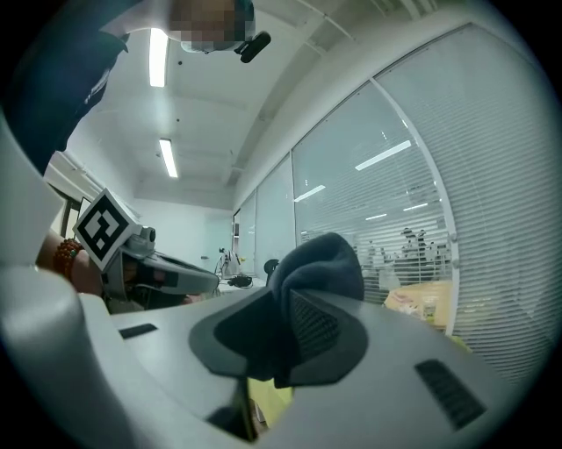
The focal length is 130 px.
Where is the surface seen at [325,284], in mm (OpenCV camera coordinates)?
(34, 48, 95)

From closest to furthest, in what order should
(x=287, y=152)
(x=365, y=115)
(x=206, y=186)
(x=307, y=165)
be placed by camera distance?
(x=365, y=115)
(x=307, y=165)
(x=287, y=152)
(x=206, y=186)

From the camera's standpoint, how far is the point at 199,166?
3026mm

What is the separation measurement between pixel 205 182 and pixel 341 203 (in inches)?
160.79

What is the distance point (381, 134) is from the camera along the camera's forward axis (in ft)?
1.981

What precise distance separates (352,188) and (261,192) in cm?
160.0

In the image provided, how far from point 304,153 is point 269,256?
1279mm

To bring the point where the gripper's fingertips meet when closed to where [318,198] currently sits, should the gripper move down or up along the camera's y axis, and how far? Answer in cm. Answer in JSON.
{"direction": "up", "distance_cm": 25.0}

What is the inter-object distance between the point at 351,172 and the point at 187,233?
4037 millimetres

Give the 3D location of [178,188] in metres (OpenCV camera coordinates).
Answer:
(-3.056, -1.029, 3.303)

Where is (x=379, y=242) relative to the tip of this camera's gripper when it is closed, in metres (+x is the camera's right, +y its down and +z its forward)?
(0.539, 0.055, 0.511)

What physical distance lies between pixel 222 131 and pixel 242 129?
1.352 feet

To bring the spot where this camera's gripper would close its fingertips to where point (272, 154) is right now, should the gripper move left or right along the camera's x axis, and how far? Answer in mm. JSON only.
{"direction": "left", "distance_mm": 126}

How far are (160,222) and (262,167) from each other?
3314 mm

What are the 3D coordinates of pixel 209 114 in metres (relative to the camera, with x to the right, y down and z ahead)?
(-1.281, -1.931, 1.796)

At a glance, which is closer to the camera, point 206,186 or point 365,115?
point 365,115

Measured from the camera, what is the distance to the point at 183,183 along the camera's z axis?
132.67 inches

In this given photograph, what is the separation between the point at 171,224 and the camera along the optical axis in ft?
10.193

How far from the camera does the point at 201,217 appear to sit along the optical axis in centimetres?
352.2

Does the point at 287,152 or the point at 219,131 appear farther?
the point at 219,131

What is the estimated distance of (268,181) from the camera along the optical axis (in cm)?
197.0

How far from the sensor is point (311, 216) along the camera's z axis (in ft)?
3.637

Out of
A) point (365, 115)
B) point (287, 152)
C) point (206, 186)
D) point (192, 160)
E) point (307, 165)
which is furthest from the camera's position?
point (206, 186)

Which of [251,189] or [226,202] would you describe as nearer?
[251,189]

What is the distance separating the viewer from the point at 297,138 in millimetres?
1373

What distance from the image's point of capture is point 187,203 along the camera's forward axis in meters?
3.391

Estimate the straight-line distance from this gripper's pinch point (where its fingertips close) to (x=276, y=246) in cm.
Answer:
144.7
